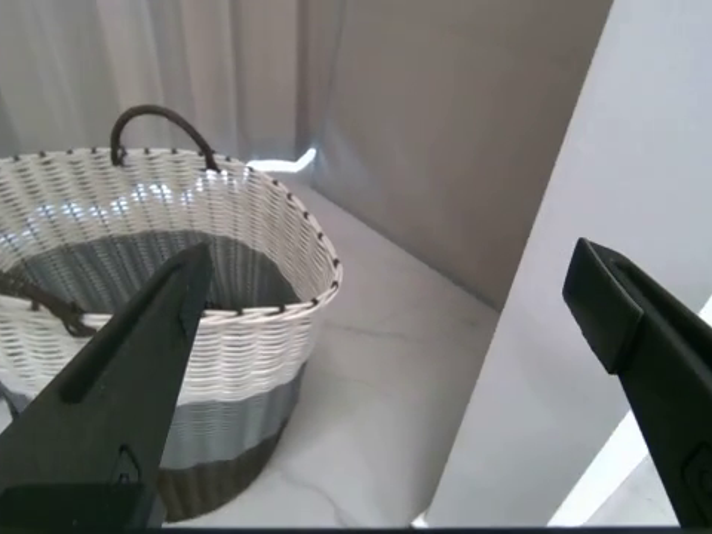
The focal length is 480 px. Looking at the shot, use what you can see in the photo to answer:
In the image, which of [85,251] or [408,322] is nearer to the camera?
[85,251]

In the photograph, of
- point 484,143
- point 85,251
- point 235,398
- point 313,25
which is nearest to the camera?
point 235,398

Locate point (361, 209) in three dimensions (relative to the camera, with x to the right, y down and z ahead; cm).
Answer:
(1.7, -16.9, 143.1)

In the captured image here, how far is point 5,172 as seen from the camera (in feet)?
2.103

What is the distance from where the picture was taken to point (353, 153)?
1395 mm

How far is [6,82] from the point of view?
0.999m

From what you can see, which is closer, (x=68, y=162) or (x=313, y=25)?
(x=68, y=162)

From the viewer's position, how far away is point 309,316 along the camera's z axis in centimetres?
49.6

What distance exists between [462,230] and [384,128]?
0.347 metres

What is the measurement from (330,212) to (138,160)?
2.532 feet

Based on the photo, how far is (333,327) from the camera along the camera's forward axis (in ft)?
3.547

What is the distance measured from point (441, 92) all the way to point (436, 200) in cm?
25.6

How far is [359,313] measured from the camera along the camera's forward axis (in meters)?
1.122

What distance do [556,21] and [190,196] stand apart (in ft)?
2.366

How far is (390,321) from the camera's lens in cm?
111.6

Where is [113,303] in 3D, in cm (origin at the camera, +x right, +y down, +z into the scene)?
(-40.1, 6.0, 79.8)

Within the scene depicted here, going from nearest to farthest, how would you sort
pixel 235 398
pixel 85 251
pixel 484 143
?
1. pixel 235 398
2. pixel 85 251
3. pixel 484 143

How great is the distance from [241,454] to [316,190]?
1.039 m

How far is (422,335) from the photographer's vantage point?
3.574 ft

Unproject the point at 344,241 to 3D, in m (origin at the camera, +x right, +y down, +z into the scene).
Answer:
(-0.029, -0.072, 1.328)

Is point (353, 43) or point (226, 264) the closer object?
point (226, 264)

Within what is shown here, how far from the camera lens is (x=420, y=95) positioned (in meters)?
1.166

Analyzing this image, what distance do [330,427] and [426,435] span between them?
0.180 metres
